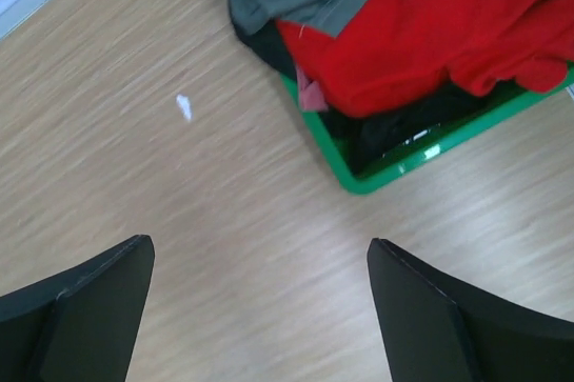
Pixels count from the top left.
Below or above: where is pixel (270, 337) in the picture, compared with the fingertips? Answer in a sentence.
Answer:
In the picture, pixel (270, 337) is below the fingertips.
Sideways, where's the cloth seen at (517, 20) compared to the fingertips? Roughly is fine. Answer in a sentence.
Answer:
To line the gripper up with the cloth seen at (517, 20), it needs to move 17 cm right.
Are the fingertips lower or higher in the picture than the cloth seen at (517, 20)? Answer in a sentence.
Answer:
The fingertips are lower in the picture.
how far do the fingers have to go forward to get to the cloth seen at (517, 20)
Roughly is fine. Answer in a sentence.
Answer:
Measured along the approach axis, the fingertips are short of the cloth seen at (517, 20) by 18 cm.
